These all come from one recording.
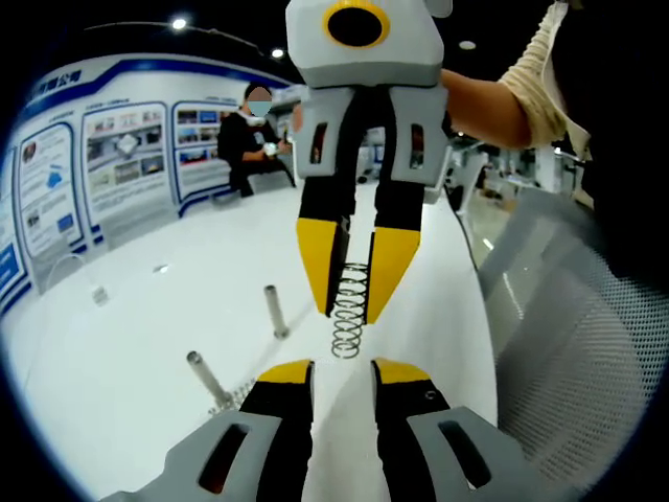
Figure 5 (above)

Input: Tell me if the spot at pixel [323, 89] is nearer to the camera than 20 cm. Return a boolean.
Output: True
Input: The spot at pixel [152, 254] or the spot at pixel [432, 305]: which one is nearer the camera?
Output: The spot at pixel [432, 305]
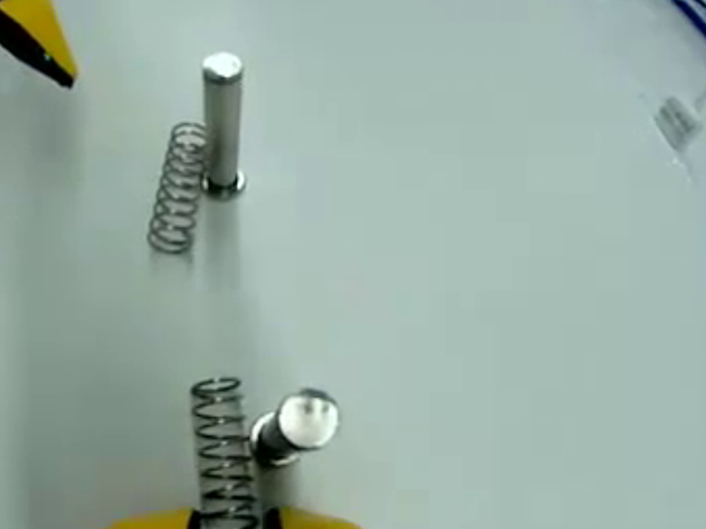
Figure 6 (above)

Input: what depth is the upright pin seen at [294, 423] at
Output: Around 7.4 cm
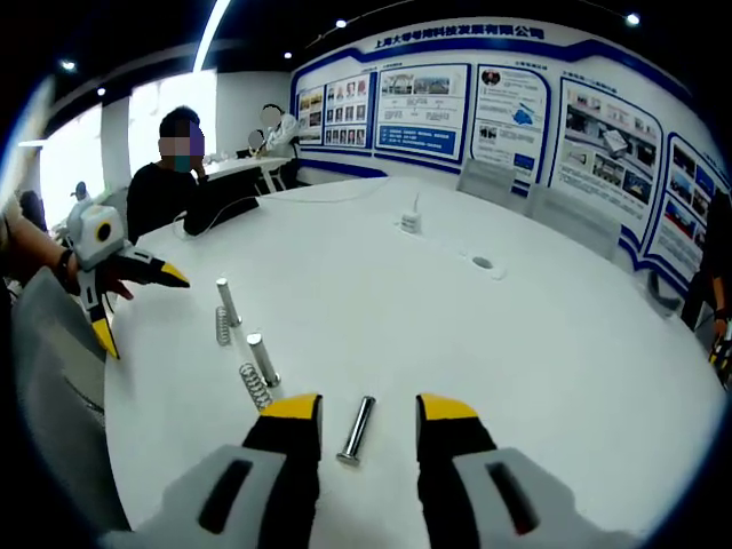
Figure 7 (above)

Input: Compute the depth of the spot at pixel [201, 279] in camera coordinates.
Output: Around 31.3 cm
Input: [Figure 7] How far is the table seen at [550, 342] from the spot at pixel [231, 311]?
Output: Around 39.2 cm
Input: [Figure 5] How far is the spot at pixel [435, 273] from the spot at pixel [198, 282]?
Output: Around 39.0 cm
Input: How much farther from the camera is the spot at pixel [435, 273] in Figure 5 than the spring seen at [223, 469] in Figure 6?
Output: 20.5 cm
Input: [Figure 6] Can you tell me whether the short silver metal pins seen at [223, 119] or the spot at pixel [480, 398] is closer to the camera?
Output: The short silver metal pins seen at [223, 119]
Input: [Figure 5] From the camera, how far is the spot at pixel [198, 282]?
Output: Around 32.3 cm
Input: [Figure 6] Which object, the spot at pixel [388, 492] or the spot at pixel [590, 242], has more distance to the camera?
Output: The spot at pixel [590, 242]
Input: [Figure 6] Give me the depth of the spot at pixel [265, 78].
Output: Around 19.6 cm
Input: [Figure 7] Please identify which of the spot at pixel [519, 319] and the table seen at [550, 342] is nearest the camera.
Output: The table seen at [550, 342]
